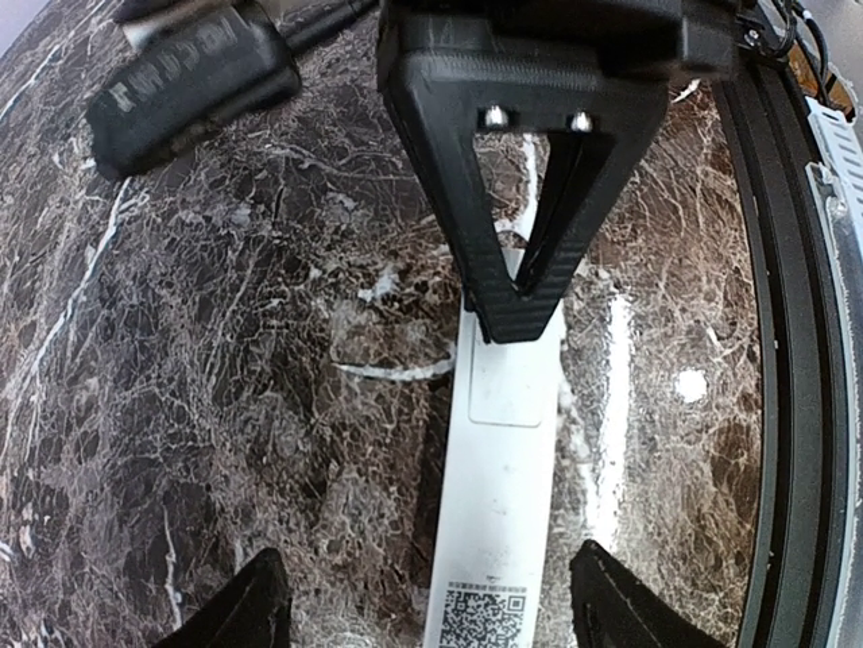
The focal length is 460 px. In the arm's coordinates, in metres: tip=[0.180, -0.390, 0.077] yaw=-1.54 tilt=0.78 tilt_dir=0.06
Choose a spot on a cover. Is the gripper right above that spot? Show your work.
Cover: pixel (510, 386)
Where the gripper would land: (435, 548)
Offset right in the image ≈ 0.027 m
Offset up in the image ≈ 0.051 m
Image right, in the arm's axes = (cos(yaw), sin(yaw)) = (cos(-1.54), sin(-1.54)) = (0.031, -1.000)
Image up, in the arm's axes = (-sin(yaw), cos(yaw)) = (1.000, 0.031)
Move = offset right × image right + offset up × image up = 0.027 × (0.031, -1.000) + 0.051 × (1.000, 0.031) = (0.052, -0.025) m
Target = tip + move = (0.180, -0.390) + (0.052, -0.025) = (0.232, -0.415) m
Distance to move = √(0.052² + (-0.025)²) = 0.058 m
Lined up (within 0.02 m)? 0.058 ≥ 0.02, so no
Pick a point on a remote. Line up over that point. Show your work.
Remote: pixel (502, 498)
Where the gripper would land: (435, 548)
Offset right in the image ≈ 0.021 m
Offset up in the image ≈ 0.015 m
Image right, in the arm's axes = (cos(yaw), sin(yaw)) = (cos(-1.54), sin(-1.54)) = (0.031, -1.000)
Image up, in the arm's axes = (-sin(yaw), cos(yaw)) = (1.000, 0.031)
Move = offset right × image right + offset up × image up = 0.021 × (0.031, -1.000) + 0.015 × (1.000, 0.031) = (0.016, -0.021) m
Target = tip + move = (0.180, -0.390) + (0.016, -0.021) = (0.196, -0.411) m
Distance to move = √(0.016² + (-0.021)²) = 0.026 m
Lined up already (within 0.02 m)? 0.026 ≥ 0.02, so no
